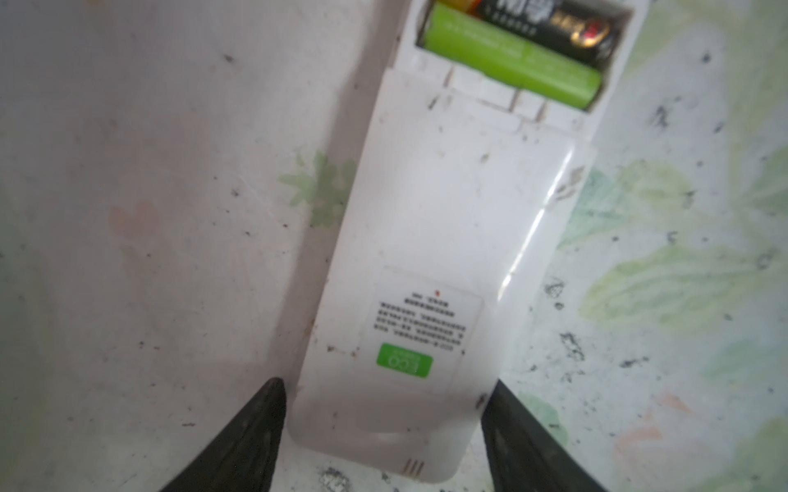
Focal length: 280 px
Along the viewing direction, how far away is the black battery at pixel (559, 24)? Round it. About 0.07 m.
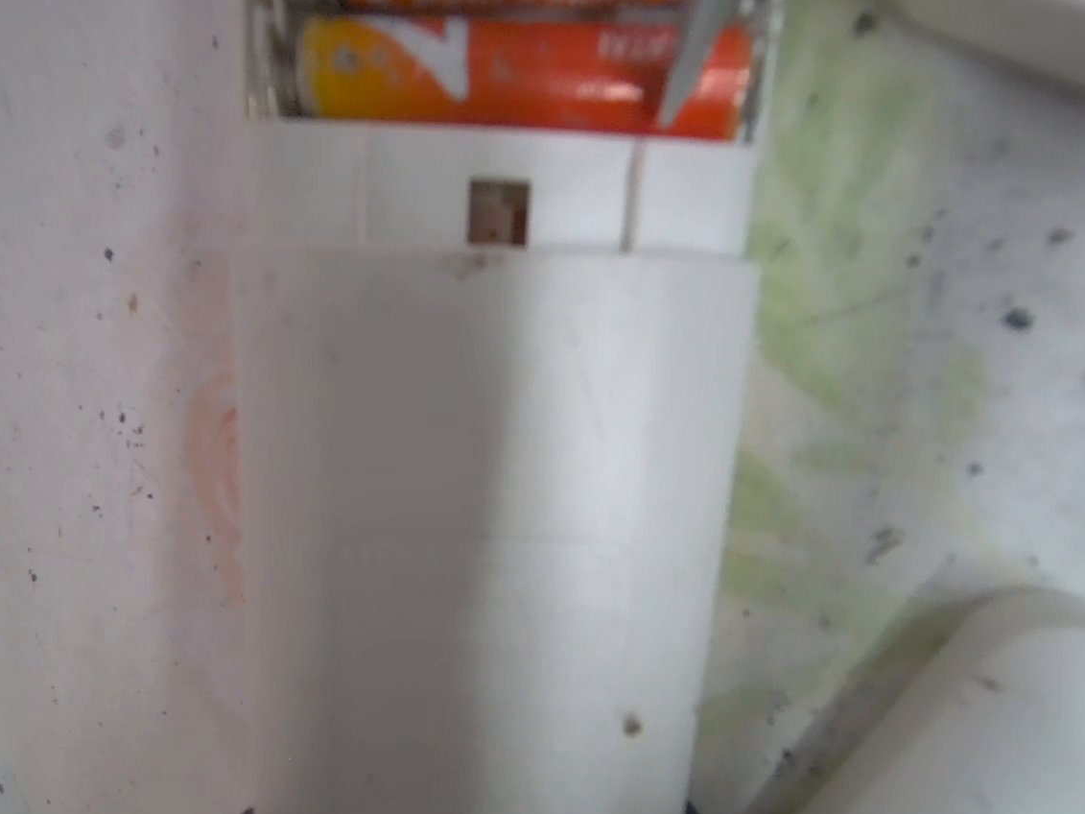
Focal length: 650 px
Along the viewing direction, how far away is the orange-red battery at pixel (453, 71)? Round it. About 0.06 m.
